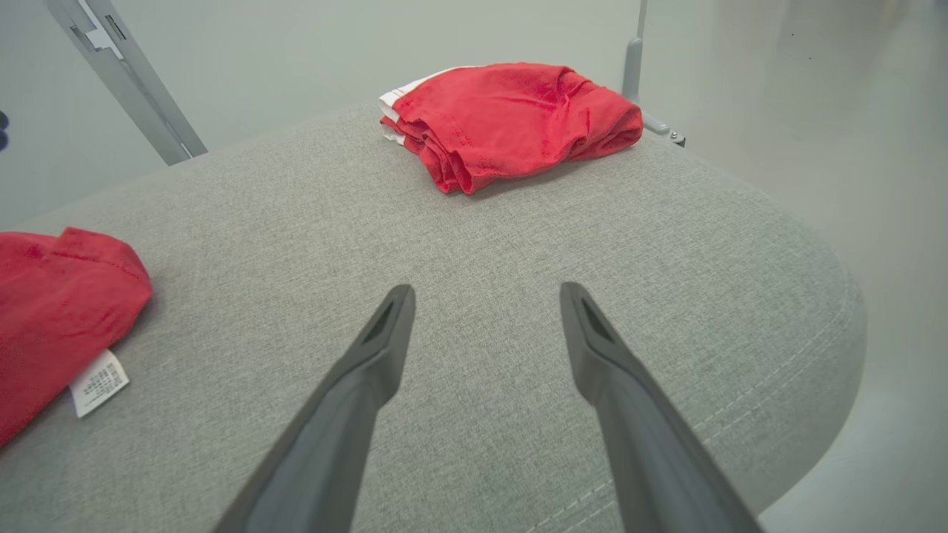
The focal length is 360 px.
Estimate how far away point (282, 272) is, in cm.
22.2
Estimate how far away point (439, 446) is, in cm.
15.4
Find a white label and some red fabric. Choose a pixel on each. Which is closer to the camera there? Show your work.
White label: pixel (97, 383), depth ≈ 18.1 cm
Red fabric: pixel (505, 119), depth ≈ 25.9 cm
Comparison: 18.1 < 25.9
Answer: white label
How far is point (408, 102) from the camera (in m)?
0.30
